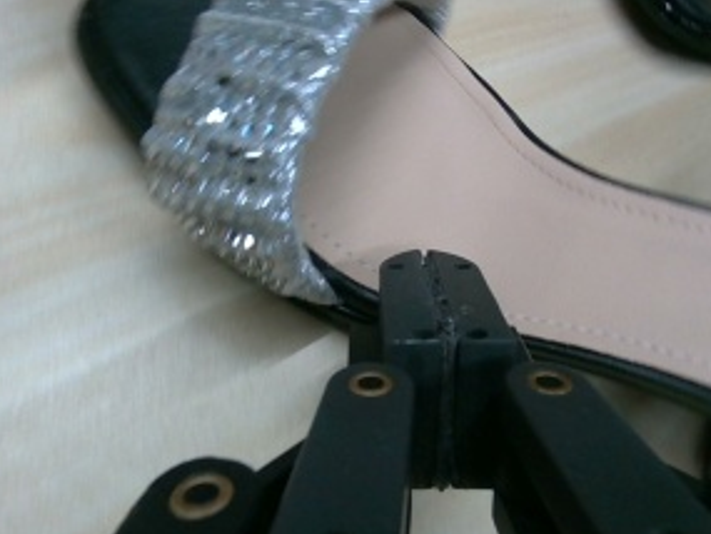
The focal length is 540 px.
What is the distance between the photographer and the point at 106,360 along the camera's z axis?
0.354 feet

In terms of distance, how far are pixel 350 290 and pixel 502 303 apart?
3.3 centimetres

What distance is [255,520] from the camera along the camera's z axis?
2.22 inches

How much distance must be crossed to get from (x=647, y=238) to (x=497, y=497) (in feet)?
0.260

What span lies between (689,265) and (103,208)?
13.0 cm

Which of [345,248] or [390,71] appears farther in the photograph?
[390,71]

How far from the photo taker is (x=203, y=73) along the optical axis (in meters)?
0.088

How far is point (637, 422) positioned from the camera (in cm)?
11.8

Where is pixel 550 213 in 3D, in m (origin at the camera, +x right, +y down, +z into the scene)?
(0.049, -0.013, 0.133)

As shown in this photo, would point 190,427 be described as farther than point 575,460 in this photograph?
Yes

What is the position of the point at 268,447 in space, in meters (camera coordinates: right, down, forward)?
(-0.017, 0.036, 0.108)

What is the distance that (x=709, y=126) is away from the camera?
19.0 centimetres

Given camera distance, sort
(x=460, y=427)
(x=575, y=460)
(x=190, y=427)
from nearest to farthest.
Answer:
(x=575, y=460), (x=460, y=427), (x=190, y=427)

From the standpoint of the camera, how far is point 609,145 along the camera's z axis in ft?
0.563

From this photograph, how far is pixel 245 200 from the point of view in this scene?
3.33 inches

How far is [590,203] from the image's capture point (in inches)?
5.29

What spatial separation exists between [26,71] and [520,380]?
0.435ft

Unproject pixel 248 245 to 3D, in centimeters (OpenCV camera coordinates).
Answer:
(-1.7, -0.3, 8.9)

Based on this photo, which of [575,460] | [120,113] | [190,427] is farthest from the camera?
[120,113]

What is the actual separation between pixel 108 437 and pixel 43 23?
105mm

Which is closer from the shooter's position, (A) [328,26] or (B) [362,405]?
(B) [362,405]

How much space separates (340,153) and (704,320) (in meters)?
0.084

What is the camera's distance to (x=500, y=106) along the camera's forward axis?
0.156m
